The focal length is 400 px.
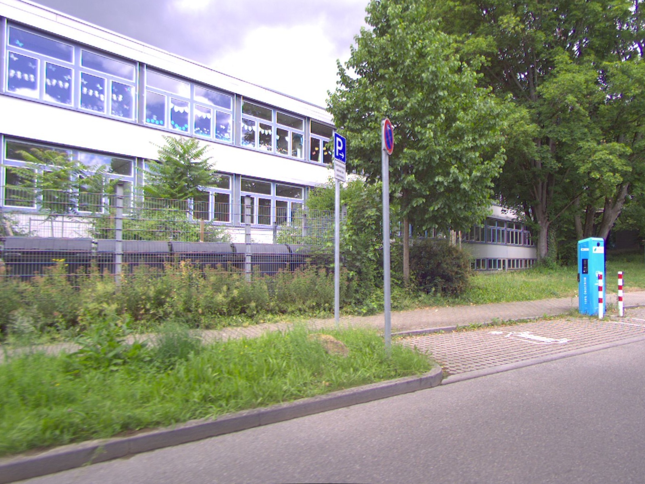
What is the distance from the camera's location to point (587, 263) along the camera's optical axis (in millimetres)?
9177

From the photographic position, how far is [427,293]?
10204 mm

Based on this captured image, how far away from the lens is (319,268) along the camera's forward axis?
8.18m

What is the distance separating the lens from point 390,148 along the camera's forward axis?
5003 millimetres

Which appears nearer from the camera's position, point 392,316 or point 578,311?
point 392,316

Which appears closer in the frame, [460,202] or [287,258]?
[460,202]

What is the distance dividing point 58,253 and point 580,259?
10947 millimetres

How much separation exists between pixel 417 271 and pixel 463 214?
6.51 ft

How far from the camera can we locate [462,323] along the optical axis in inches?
299

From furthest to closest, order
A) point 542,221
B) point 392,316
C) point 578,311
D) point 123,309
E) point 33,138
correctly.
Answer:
1. point 542,221
2. point 33,138
3. point 578,311
4. point 392,316
5. point 123,309

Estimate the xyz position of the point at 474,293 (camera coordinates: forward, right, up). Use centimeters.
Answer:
(1120, 431, -139)

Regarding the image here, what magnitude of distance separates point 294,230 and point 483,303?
222 inches

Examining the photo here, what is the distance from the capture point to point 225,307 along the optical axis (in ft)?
24.5

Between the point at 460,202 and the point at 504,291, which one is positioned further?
the point at 504,291

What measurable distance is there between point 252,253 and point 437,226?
4421mm

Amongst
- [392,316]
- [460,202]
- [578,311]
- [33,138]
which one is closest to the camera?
[392,316]

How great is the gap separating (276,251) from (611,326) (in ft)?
22.8

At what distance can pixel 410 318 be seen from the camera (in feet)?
25.9

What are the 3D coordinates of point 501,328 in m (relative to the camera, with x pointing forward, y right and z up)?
(7.41, 3.35, -1.56)

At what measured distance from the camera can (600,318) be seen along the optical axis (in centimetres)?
859

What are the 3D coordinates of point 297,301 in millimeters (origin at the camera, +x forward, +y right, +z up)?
(8092, -513, -1175)

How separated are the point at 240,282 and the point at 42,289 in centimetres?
306

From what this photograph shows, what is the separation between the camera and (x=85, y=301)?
20.0ft
